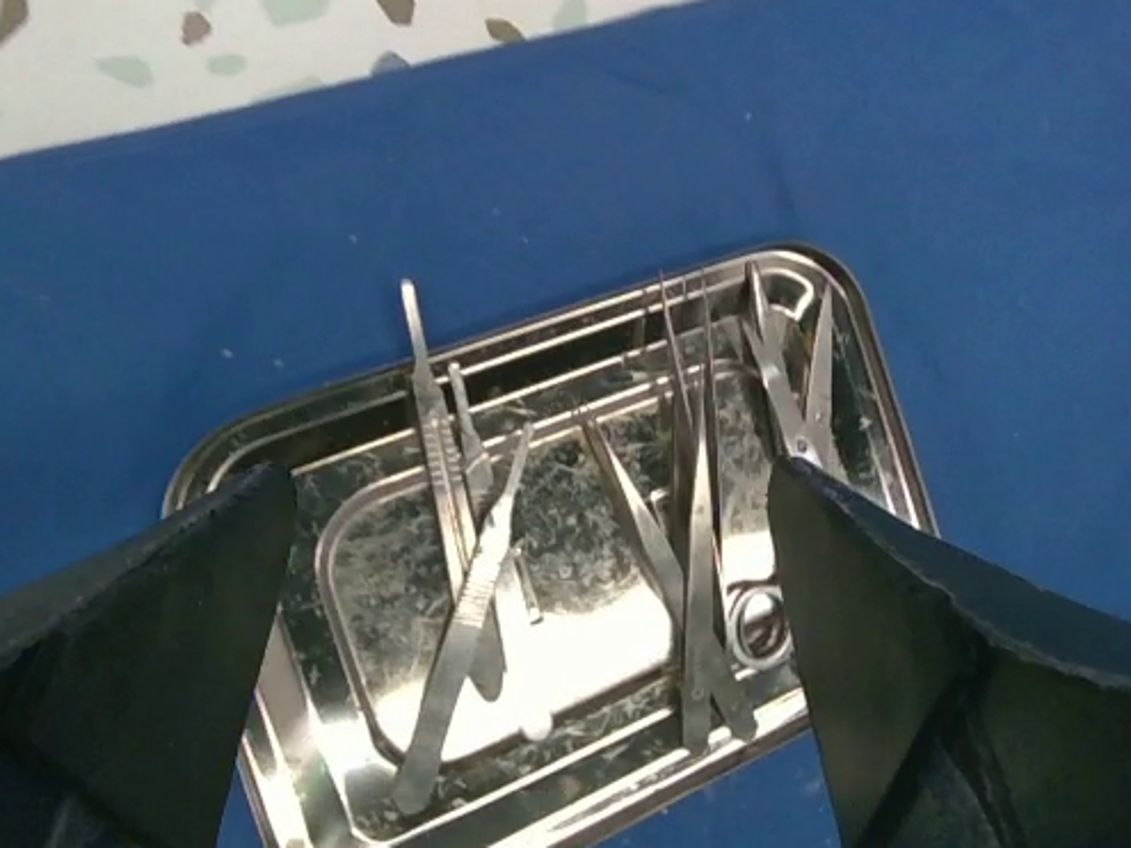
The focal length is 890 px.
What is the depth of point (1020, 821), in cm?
6.7
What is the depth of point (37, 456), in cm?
25.2
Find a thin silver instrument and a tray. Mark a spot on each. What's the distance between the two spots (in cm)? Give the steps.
Thin silver instrument: at (458, 650), depth ≈ 28.1 cm
Tray: at (366, 590), depth ≈ 27.5 cm
Gap across the image ≈ 3.4 cm
Depth gap = 28.1 - 27.5 = 0.6 cm
Total distance = √(gap across the image² + depth gap²) = √(3.4² + 0.6²) = 3.5 cm
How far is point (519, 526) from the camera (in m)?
0.291
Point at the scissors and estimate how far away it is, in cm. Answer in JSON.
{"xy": [803, 419], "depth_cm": 32.1}
